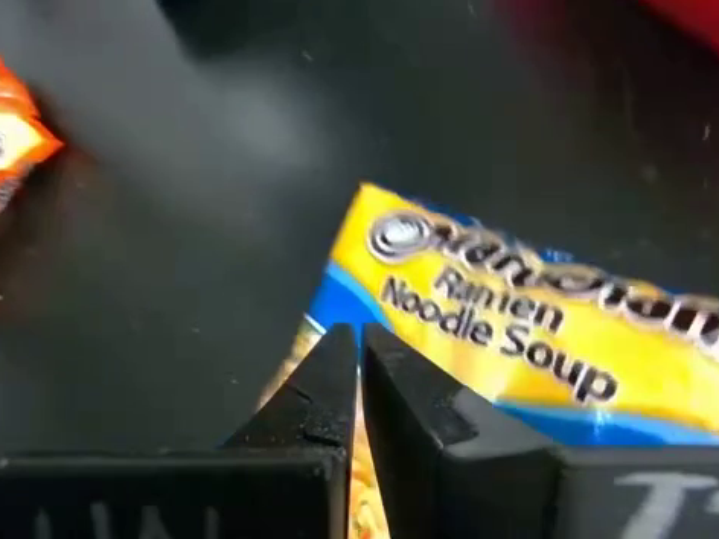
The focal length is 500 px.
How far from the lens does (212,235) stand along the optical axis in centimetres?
22.2

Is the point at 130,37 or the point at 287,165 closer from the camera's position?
the point at 287,165

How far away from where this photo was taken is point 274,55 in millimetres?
240

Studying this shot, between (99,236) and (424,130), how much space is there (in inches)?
6.81

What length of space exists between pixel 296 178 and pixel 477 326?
11.3cm

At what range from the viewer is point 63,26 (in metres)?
0.323

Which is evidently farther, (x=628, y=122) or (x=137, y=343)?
(x=137, y=343)

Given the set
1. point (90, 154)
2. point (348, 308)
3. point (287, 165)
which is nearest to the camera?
point (348, 308)

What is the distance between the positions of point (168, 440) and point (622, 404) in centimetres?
16.7

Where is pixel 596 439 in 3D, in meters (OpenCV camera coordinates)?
(0.053, 0.038, 0.115)

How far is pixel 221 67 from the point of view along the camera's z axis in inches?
9.89

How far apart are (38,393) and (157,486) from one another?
253 mm

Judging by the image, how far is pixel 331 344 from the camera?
0.092 meters

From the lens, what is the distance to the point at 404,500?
0.242 ft

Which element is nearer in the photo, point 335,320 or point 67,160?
point 335,320

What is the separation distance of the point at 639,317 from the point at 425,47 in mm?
141

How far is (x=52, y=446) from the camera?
0.728ft

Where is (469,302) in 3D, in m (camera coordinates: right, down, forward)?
(0.030, 0.009, 0.139)

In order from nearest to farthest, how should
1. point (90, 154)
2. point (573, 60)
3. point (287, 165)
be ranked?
point (573, 60) → point (287, 165) → point (90, 154)

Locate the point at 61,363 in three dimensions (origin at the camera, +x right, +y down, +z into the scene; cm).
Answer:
(-14.8, 4.7, 23.4)

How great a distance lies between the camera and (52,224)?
0.266m

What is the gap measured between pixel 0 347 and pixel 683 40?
0.335 metres

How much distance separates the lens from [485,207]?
182mm
